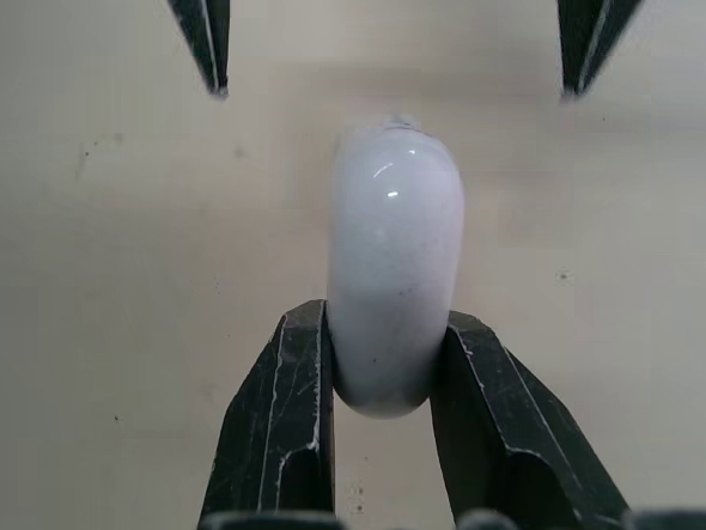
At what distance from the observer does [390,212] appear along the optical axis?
7.0 centimetres

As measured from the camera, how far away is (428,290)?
0.073 m

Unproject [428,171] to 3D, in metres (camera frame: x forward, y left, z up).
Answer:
(0.071, -0.012, 0.014)

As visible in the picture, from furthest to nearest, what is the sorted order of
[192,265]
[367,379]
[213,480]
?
[192,265] → [367,379] → [213,480]

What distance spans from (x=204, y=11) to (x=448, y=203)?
0.062 meters

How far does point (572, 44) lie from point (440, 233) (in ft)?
0.226

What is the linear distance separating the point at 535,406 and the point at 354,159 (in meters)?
0.044

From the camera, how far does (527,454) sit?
60mm

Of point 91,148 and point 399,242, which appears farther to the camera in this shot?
point 91,148

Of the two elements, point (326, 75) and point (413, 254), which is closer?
point (413, 254)

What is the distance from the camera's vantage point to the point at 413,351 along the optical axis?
75 millimetres

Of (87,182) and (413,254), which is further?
(87,182)

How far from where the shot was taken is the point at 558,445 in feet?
0.199

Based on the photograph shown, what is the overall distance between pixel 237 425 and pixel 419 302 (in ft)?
0.105

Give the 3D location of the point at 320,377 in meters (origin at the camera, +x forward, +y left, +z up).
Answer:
(0.067, 0.005, -0.016)

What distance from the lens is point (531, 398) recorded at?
0.066m

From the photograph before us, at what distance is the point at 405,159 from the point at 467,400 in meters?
0.037

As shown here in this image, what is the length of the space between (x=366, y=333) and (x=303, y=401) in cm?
1.6

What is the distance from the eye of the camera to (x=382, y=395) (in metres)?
0.079

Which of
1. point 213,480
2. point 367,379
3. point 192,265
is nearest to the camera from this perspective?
point 213,480

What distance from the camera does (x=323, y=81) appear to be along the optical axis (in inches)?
6.66

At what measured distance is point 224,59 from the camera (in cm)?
9.5

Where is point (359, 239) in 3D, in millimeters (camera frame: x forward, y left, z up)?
(72, -1, 4)
